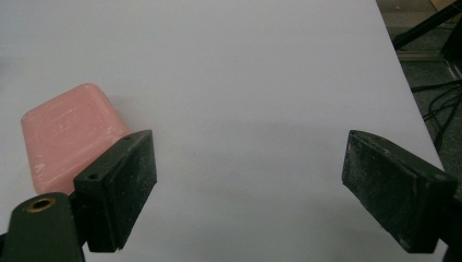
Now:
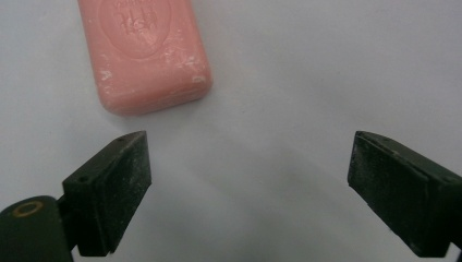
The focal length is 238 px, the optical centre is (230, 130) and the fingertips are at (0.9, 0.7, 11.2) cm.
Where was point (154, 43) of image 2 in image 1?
[79, 132]
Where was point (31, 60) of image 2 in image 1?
out of view
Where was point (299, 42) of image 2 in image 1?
[207, 102]
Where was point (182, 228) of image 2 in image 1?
out of view
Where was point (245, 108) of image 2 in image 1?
[178, 159]
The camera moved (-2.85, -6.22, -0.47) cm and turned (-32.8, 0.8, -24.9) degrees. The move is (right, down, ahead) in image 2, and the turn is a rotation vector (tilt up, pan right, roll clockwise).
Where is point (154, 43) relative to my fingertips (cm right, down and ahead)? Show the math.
In image 1: (79, 132)
Lens distortion: small
Corrected for the turn = (79, 132) rotated by (32.8, -0.8, 24.9) degrees = (82, -110)
Parallax in y = -110 - 43 = -153 px
Pixels from centre = -110 - 130 = -240 px
Depth = (focal length · move down - pixels from centre · move ahead) / parallax = (238 · (-6.22) - (-240) · (-0.47)) / (-153) = (-1480.36 - 112.8) / (-153) = -1593.16 / (-153) = 10.4 cm
Right of the camera = (x - centre x) · depth / focal length = (154 - 230) · 10.4 / 238 = -3.3 cm
Down from the camera = (y - centre y) · depth / focal length = (43 - 130) · 10.4 / 238 = -3.8 cm
Offset = (right, down, depth) - fingertips = (-3.3, -3.8, 10.4) - (0.9, 0.7, 11.2) = (-4.2, -4.5, -0.8) cm
Between the fingers? no
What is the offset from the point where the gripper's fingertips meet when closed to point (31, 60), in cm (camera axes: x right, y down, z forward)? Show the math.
In image 1: out of view, so can't triangulate
Depth by eye ≈ 13.0 cm
Right of the camera ≈ -11.0 cm
Down from the camera ≈ -3.9 cm
Offset = (right, down, depth) - fingertips = (-11.0, -3.9, 13.0) - (0.9, 0.7, 11.2) = (-11.9, -4.6, 1.8) cm
Between the fingers? no
